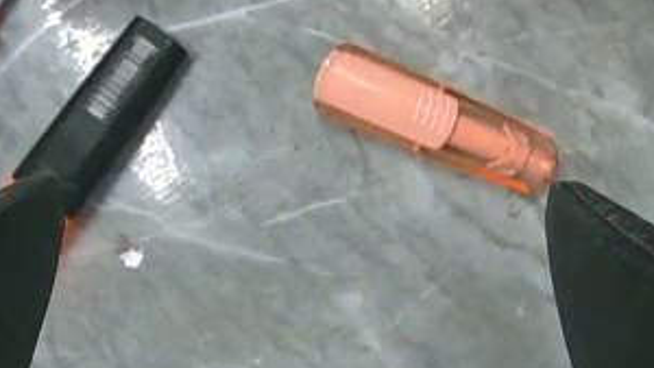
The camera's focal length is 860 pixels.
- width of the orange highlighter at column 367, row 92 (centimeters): 2.3
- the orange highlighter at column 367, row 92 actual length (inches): 3.4
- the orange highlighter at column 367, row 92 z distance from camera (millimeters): 290
